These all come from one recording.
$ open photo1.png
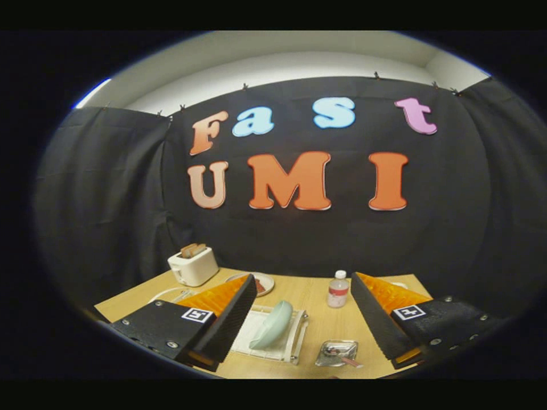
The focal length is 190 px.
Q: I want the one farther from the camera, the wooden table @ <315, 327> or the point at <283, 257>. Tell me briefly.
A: It's the point at <283, 257>.
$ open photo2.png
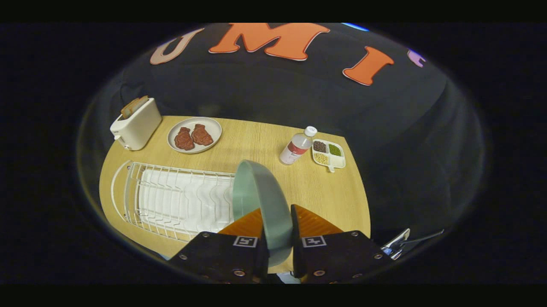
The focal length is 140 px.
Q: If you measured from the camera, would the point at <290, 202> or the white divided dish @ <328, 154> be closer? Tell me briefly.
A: The point at <290, 202> is closer.
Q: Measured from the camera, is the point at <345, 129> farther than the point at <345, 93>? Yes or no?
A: yes
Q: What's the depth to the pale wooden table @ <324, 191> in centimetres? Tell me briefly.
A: About 46.5 cm from the camera.
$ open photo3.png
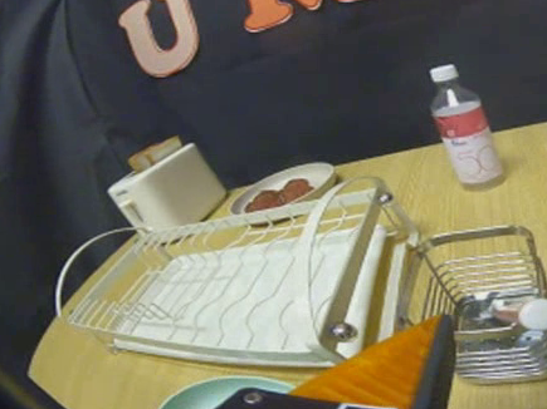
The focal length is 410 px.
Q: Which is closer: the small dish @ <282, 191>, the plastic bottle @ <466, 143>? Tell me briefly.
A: The closer one is the plastic bottle.
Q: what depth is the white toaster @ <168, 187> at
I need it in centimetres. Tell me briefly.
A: Roughly 75.5 cm.
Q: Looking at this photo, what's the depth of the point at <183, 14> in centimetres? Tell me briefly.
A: That's 83.5 cm.
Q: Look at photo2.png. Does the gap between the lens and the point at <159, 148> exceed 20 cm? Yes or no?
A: yes
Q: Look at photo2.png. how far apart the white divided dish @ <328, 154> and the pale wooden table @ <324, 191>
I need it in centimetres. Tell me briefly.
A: roughly 17.7 cm
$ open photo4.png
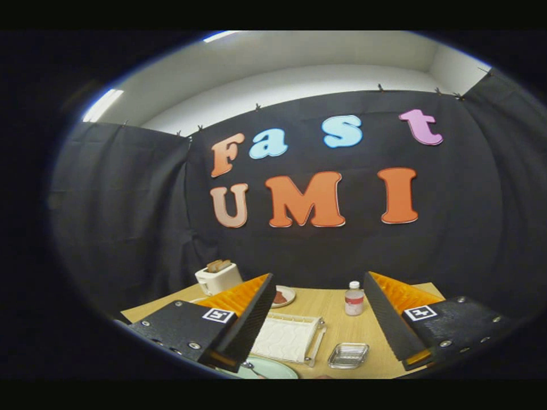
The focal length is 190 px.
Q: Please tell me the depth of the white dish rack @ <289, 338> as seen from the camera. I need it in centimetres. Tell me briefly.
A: It's roughly 44.7 cm from the lens.
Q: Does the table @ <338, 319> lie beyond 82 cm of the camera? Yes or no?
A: no
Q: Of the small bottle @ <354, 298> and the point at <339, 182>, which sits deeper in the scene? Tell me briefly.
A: The point at <339, 182> is further away.
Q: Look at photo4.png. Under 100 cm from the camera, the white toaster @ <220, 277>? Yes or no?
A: yes
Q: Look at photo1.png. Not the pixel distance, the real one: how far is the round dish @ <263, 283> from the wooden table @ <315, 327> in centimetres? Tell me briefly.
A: Estimated: 31.4 cm.
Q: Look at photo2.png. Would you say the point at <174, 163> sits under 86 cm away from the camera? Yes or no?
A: yes
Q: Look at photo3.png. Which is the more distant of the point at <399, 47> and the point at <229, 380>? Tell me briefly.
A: The point at <399, 47> is more distant.
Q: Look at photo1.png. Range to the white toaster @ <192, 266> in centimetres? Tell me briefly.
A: It's roughly 65.1 cm from the lens.
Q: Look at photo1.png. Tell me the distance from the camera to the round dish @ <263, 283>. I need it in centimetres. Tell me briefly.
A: It's roughly 71.0 cm from the lens.
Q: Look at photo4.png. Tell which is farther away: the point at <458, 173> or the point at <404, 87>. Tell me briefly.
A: The point at <404, 87> is further.
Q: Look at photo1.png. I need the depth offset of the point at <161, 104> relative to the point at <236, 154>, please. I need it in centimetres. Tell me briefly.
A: 27.9 cm more distance.
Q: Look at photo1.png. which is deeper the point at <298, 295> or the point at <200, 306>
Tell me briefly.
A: That would be the point at <298, 295>.
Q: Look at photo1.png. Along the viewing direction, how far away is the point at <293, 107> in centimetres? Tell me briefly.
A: Estimated at 70.4 cm.
